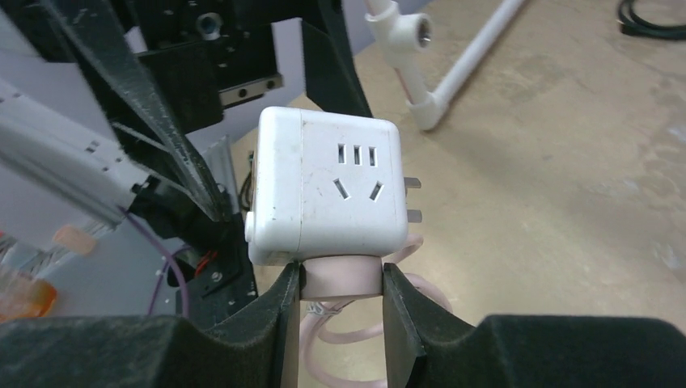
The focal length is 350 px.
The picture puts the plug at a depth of 126 millimeters.
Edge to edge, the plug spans 58 millimeters.
